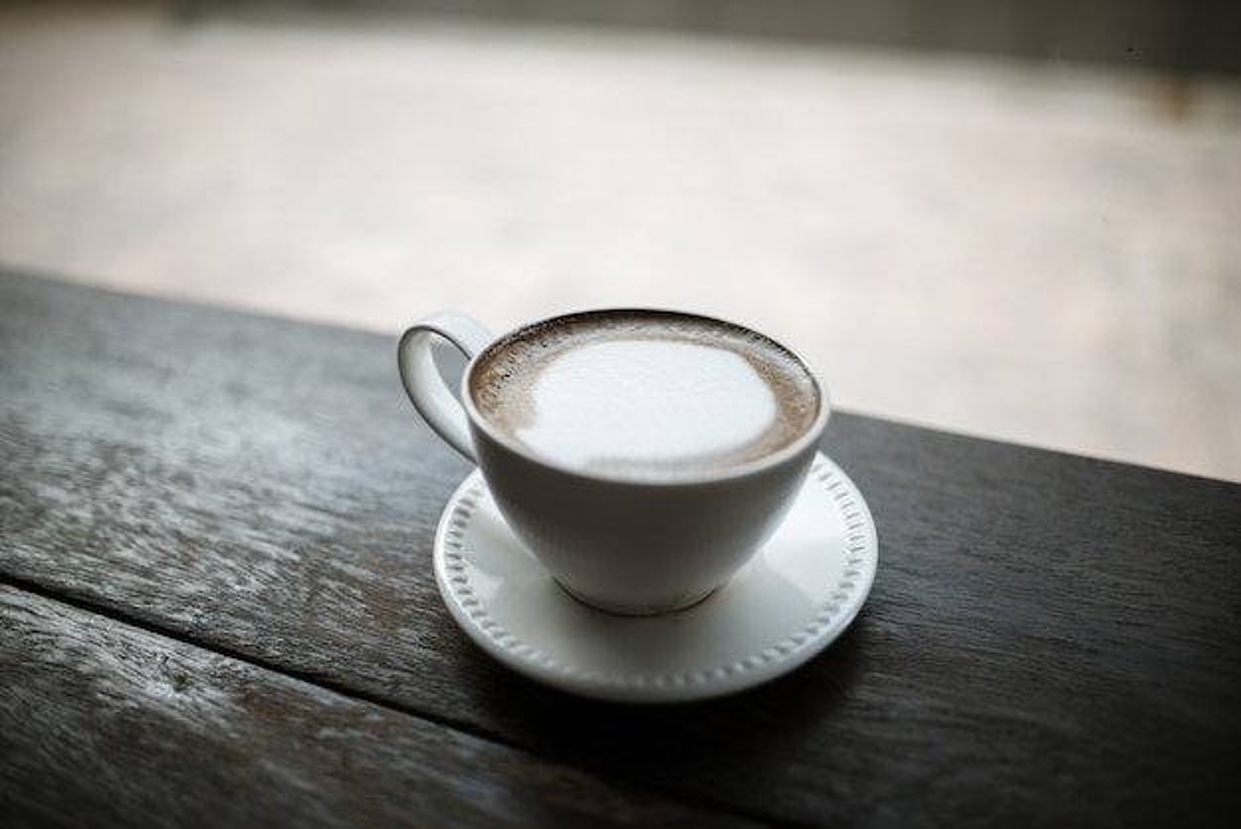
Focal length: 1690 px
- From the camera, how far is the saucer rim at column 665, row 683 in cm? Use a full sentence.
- The photo places the saucer rim at column 665, row 683 at a depth of 48.0 cm.
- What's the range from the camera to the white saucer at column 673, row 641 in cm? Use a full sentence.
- In this image, the depth of the white saucer at column 673, row 641 is roughly 50.0 cm.
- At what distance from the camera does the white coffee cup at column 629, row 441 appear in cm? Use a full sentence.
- The estimated depth of the white coffee cup at column 629, row 441 from the camera is 49.9 cm.
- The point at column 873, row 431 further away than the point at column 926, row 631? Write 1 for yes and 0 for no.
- 1
